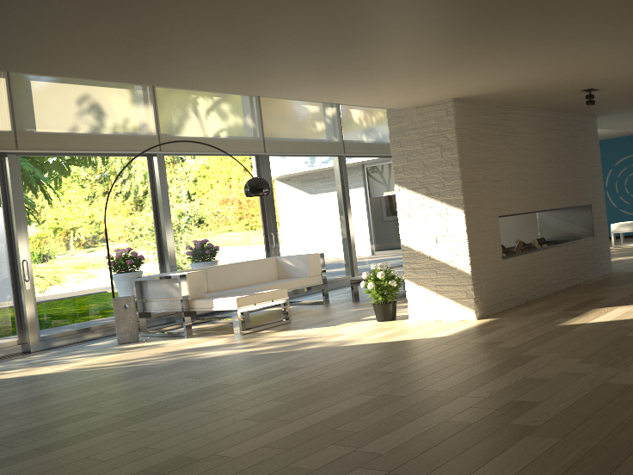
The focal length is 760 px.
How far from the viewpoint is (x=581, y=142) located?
910 centimetres

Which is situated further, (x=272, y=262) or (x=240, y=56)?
(x=272, y=262)

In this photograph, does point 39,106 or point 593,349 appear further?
point 39,106

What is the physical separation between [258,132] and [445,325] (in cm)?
503

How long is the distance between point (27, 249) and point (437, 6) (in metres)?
5.72

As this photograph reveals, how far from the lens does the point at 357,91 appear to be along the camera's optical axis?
19.0ft

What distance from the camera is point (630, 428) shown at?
3.11 metres

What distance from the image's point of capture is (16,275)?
7901mm

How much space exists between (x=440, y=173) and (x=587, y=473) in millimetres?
4373

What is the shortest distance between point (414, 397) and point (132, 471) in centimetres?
154

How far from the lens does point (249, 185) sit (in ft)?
26.0

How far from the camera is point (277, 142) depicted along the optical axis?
35.9 ft

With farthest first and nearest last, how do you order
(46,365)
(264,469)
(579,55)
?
(46,365) → (579,55) → (264,469)

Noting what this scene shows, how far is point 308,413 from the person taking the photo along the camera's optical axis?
156 inches

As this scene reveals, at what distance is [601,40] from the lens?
4936 mm

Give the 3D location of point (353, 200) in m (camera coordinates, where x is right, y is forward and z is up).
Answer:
(0.62, 12.55, 0.60)

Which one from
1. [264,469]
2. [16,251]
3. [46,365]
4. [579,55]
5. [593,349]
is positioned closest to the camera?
[264,469]

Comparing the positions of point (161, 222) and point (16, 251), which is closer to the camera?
point (16, 251)

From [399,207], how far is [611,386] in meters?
3.50

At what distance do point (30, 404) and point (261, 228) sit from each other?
19.0ft

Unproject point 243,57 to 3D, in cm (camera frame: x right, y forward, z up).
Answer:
(-41, 428, 101)

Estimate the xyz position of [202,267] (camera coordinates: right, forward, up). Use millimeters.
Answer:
(-1453, 9721, -378)

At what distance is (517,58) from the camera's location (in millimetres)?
5222
